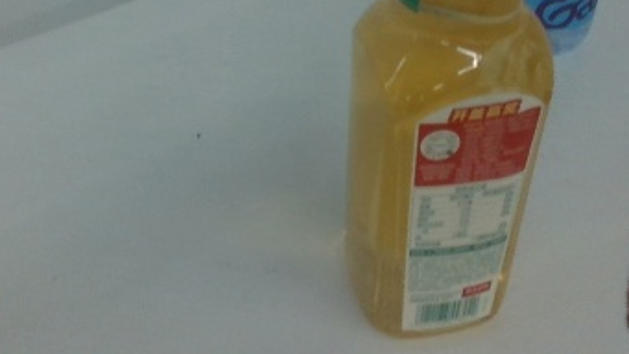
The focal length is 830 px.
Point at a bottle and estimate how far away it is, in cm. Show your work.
Position in the image: (450, 56)
Opposite edges: (352, 62), (553, 70)
Span in pixels = sqrt((553 - 352)**2 + (70 - 62)**2) = 201 px
True span ~ 6.5 cm
Distance from the camera = focal length * true span / span in pixels = 830 * 6.5 / 201 = 26.8 cm
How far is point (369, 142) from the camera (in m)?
0.292
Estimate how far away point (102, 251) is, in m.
0.392
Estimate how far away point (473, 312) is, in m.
0.340
